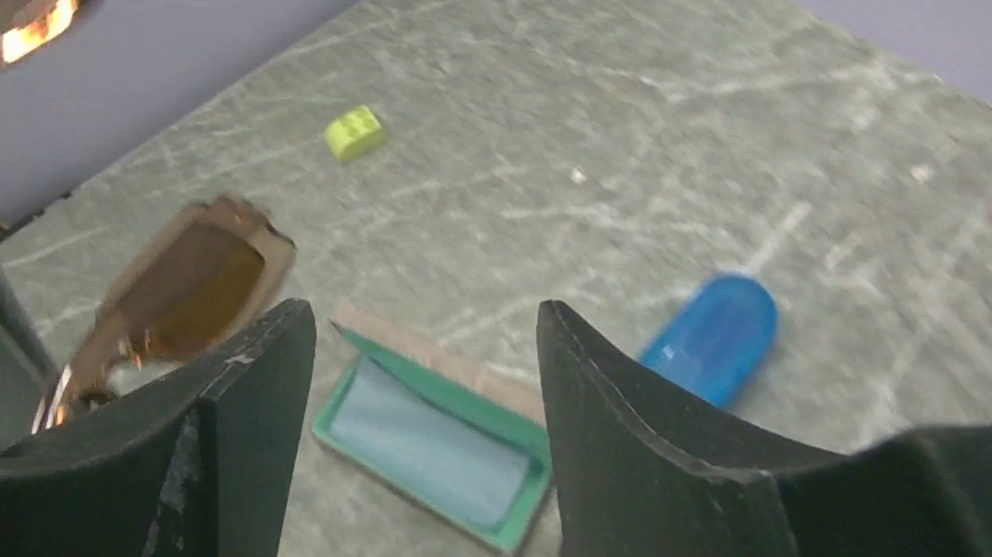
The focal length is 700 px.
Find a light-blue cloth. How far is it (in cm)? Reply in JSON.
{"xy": [416, 444], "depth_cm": 46.6}
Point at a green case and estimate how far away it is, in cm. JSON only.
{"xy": [426, 383], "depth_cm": 44.0}
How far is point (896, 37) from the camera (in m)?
0.571
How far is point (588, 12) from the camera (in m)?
0.669
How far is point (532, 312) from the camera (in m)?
0.510
